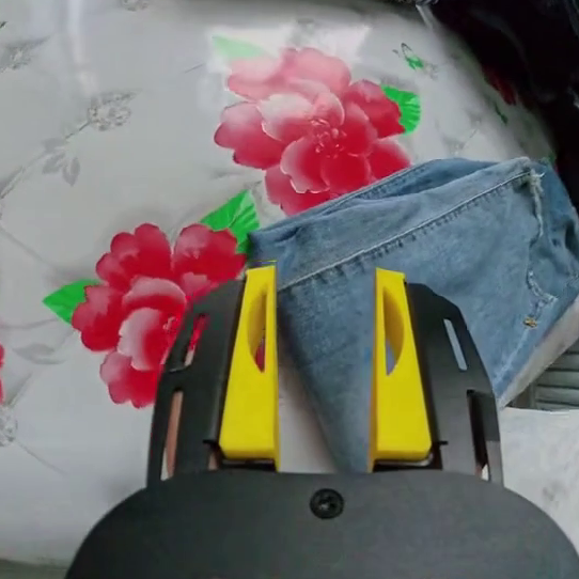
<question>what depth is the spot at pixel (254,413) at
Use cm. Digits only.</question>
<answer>7.2</answer>
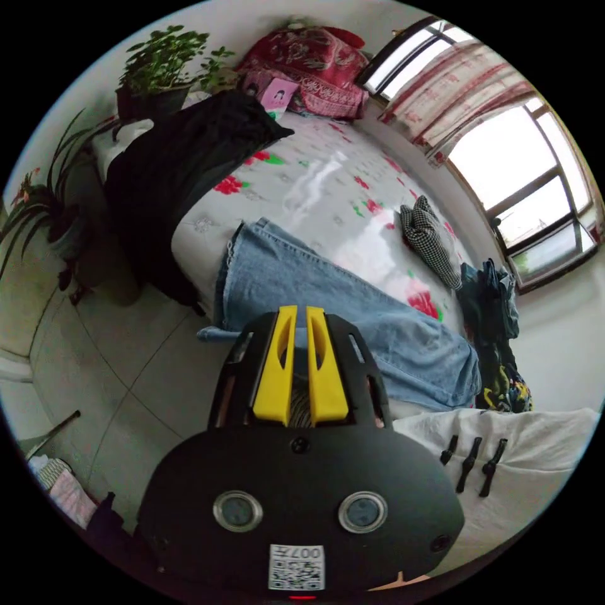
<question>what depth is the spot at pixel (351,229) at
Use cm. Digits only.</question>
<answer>39.1</answer>
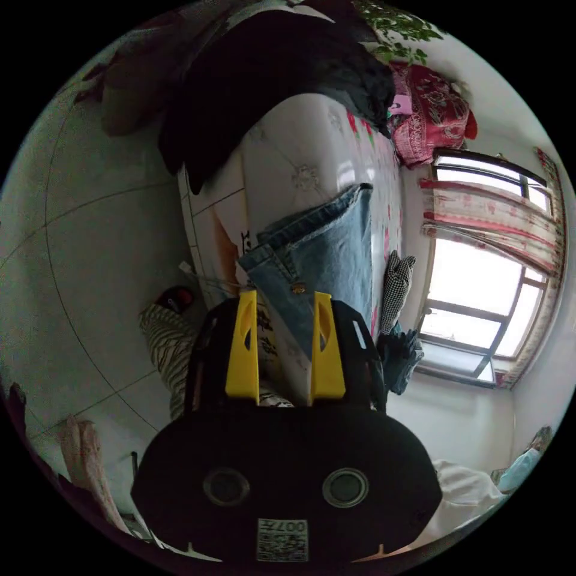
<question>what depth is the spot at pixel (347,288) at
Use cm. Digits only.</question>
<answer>22.2</answer>
